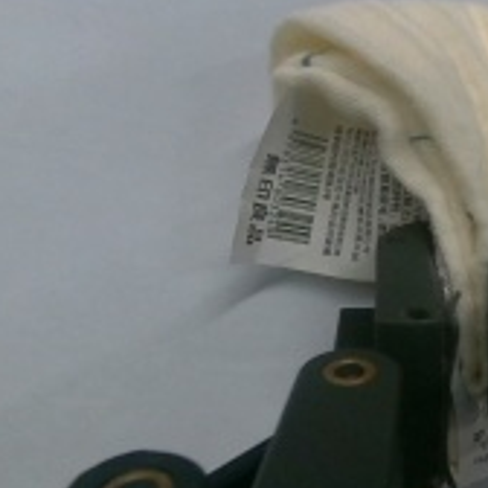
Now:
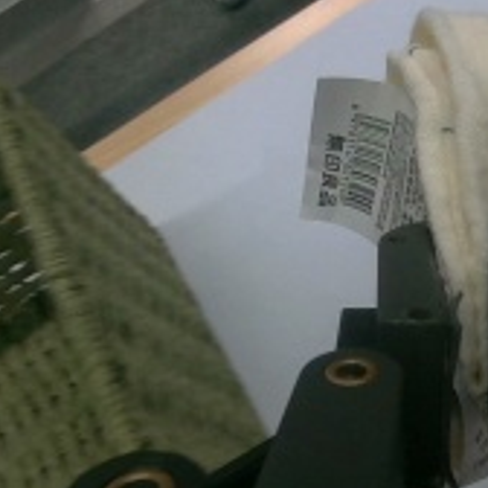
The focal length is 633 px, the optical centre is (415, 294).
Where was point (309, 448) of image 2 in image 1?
on the gripper
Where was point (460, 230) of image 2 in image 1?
moved
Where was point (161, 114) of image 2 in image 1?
out of view
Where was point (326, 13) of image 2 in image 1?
out of view
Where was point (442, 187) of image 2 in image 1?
moved
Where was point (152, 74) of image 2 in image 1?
out of view
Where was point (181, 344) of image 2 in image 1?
out of view
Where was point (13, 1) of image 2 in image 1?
out of view
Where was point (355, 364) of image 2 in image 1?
on the gripper
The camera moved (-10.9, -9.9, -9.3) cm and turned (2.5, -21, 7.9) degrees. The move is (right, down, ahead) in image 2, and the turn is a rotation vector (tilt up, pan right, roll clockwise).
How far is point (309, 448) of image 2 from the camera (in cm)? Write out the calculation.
Same point in image 1: it moves with the camera, so can't triangulate
Depth by eye ≈ 6.4 cm
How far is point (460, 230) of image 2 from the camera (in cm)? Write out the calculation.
Same point in image 1: it moved, so can't triangulate
Depth by eye ≈ 10.9 cm
